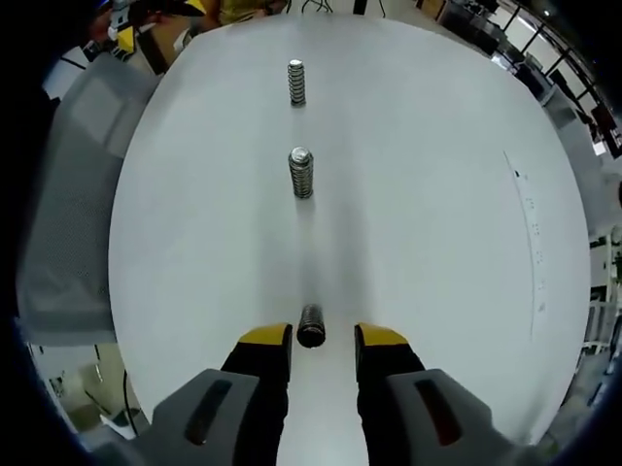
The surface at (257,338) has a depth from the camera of 8.8 centimetres.
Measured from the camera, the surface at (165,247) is 15.8 centimetres away.
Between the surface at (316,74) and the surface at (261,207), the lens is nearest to the surface at (261,207).
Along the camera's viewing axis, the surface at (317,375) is 14.5 centimetres out.
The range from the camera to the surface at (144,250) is 15.5 centimetres.
